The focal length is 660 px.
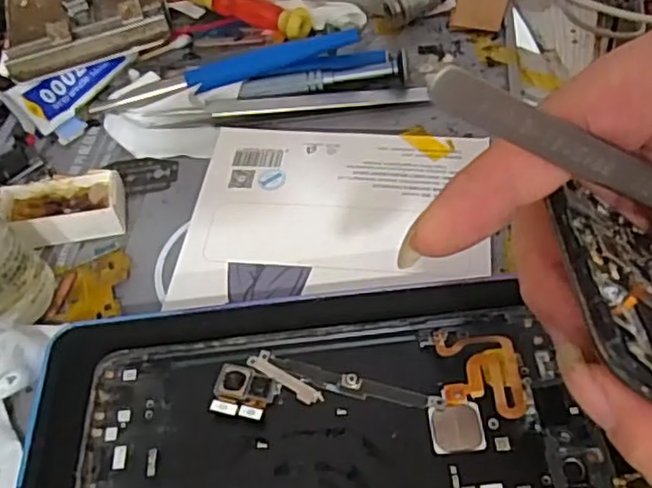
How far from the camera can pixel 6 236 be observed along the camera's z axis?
9.11 inches

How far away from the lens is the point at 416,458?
0.197 m

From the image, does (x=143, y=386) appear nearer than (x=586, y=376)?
No

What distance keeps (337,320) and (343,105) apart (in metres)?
0.121

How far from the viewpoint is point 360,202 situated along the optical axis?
0.267 meters

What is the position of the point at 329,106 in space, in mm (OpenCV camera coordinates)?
(2, -63, 302)

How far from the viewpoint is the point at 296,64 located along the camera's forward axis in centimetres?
31.1

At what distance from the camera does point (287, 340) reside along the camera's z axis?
0.728ft

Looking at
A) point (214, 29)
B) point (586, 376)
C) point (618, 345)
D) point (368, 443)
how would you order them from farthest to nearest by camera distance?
point (214, 29) → point (368, 443) → point (586, 376) → point (618, 345)

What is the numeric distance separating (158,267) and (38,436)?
0.078m

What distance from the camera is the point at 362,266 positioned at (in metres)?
0.248

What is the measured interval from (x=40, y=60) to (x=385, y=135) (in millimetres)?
165

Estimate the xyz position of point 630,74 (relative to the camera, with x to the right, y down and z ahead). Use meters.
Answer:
(0.069, -0.039, 0.150)

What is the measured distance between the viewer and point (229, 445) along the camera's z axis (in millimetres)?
204

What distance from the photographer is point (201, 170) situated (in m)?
0.293

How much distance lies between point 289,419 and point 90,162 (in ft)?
0.535

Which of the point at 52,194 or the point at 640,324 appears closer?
the point at 640,324

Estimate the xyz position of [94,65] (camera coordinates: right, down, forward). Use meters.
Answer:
(-0.111, -0.085, 0.315)

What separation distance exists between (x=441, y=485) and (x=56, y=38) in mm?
256

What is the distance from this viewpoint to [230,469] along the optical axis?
20.0 centimetres

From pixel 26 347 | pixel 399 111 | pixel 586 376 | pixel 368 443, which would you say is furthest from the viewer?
pixel 399 111

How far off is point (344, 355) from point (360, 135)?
0.113m
